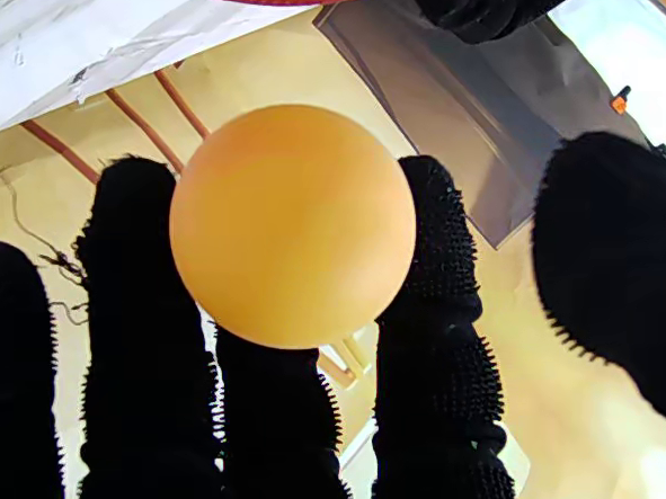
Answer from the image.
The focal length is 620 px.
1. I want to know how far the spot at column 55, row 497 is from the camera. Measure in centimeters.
Approx. 8.7 cm.
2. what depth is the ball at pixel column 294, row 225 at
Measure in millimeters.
Approx. 84 mm.
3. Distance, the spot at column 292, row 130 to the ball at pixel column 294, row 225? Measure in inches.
Approx. 0.6 in.
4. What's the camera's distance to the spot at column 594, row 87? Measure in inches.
Approx. 44.7 in.
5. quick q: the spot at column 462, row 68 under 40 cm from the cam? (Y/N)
N.
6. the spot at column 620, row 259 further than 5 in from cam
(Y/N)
N.
